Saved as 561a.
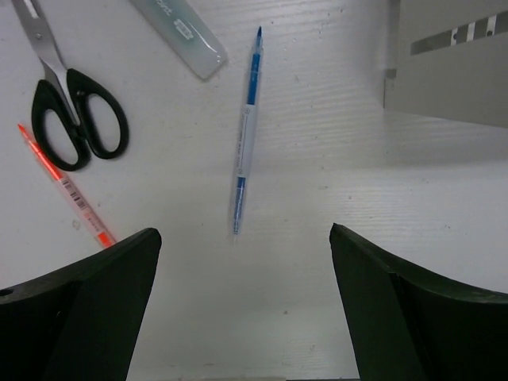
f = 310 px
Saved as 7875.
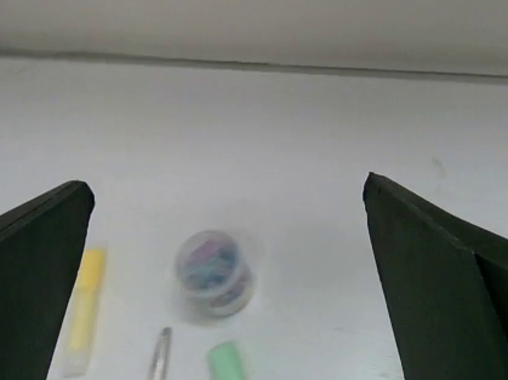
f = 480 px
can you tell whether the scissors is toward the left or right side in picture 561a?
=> Left.
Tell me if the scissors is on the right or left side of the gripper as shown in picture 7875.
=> Left.
